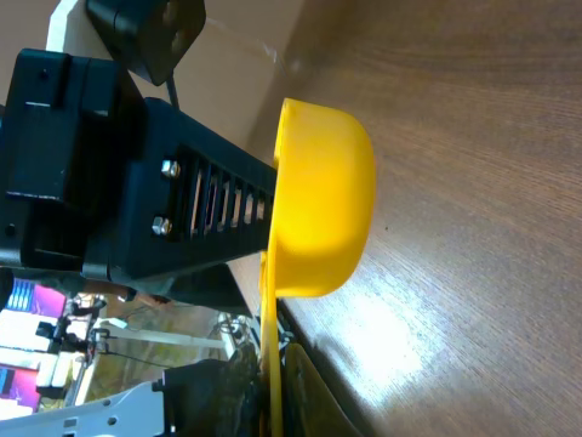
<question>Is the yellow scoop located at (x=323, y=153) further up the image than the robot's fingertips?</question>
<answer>yes</answer>
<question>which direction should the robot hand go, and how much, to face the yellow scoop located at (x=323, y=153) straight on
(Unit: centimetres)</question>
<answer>right 1.4, up 4.2</answer>
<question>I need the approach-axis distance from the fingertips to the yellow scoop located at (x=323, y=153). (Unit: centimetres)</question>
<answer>3.3</answer>
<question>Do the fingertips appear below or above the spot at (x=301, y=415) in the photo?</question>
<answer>above</answer>
